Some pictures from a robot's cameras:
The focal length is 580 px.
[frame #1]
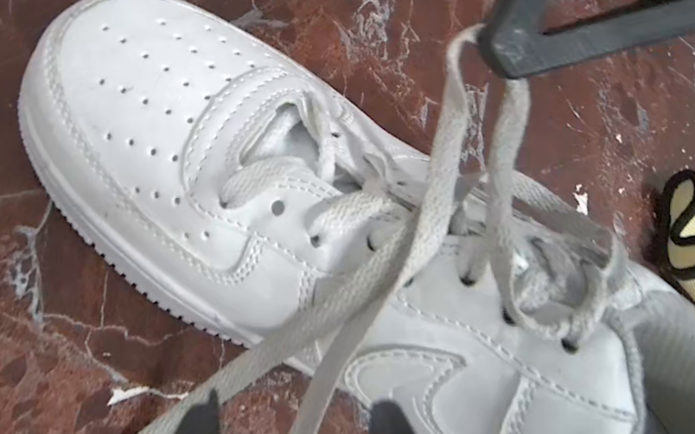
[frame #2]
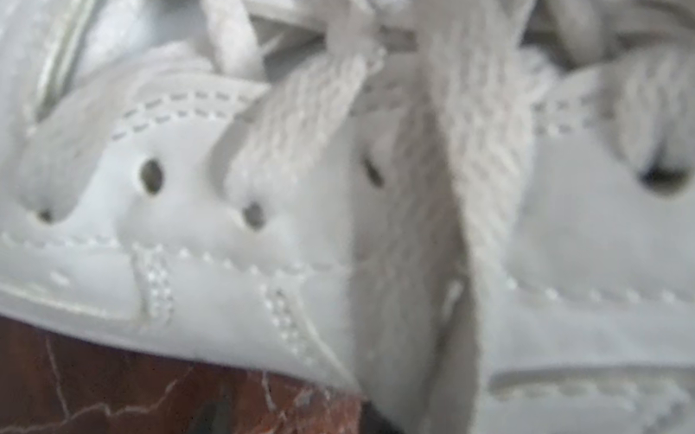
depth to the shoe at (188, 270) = 7.3 cm
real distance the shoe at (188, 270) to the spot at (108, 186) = 1.4 cm
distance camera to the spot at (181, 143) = 6.7 cm
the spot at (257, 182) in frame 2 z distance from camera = 6.3 cm
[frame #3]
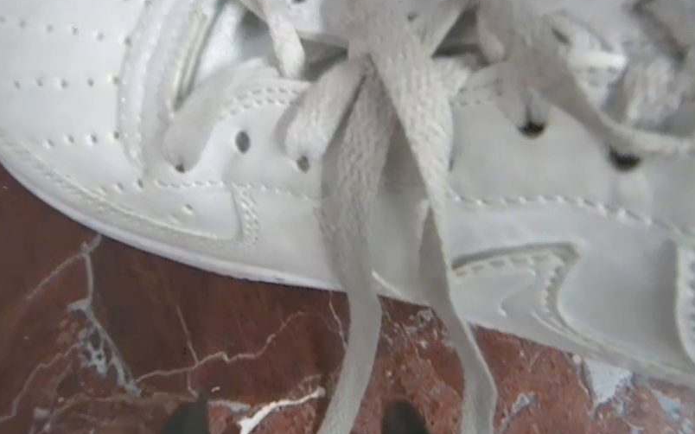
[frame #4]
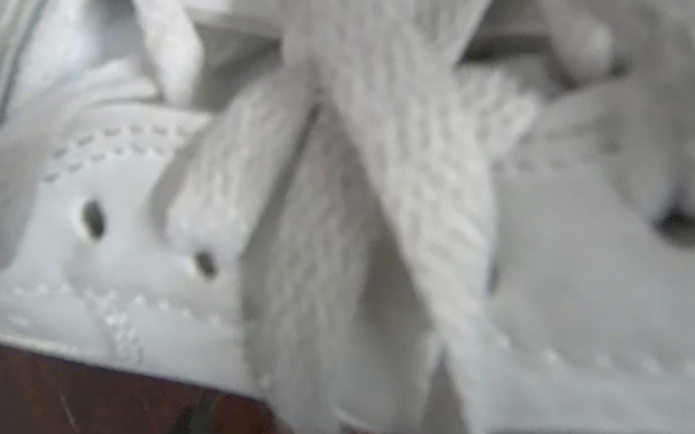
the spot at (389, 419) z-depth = 6.2 cm
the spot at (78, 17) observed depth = 6.7 cm
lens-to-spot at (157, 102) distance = 6.2 cm
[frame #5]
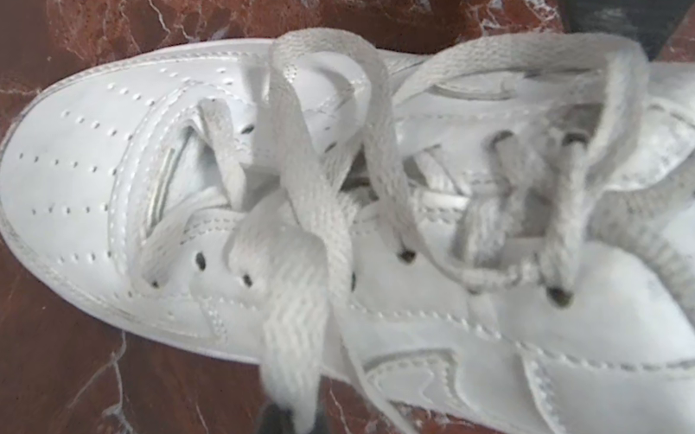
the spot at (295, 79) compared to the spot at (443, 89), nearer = the spot at (443, 89)
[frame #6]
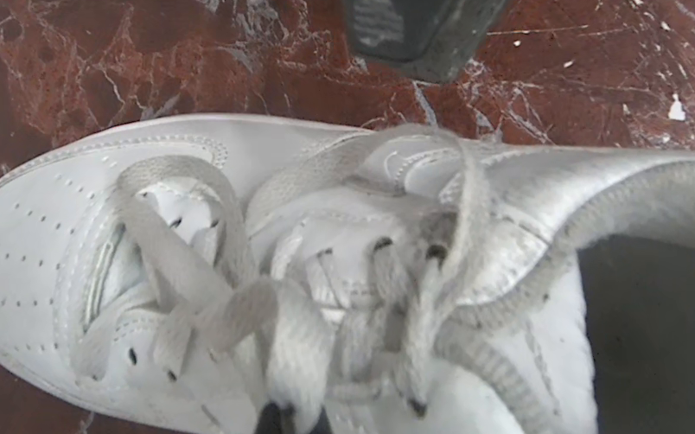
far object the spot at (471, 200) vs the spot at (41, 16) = the spot at (41, 16)
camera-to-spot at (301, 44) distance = 23.1 cm
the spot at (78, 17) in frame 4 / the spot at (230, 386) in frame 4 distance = 4.6 cm
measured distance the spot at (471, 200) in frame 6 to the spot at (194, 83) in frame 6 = 16.2 cm
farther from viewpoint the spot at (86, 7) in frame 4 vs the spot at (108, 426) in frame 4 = the spot at (108, 426) in frame 4
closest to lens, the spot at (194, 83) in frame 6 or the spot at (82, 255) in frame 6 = the spot at (82, 255) in frame 6
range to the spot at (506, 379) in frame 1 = 15.5 cm
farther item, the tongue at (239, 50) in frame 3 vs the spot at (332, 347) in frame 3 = the spot at (332, 347) in frame 3
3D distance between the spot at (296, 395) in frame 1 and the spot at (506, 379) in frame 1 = 9.7 cm
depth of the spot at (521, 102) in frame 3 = 9.0 cm
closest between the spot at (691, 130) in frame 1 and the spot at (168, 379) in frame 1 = the spot at (168, 379) in frame 1
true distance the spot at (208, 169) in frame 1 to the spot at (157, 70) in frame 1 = 3.6 cm
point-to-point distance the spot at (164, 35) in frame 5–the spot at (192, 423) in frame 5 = 13.7 cm
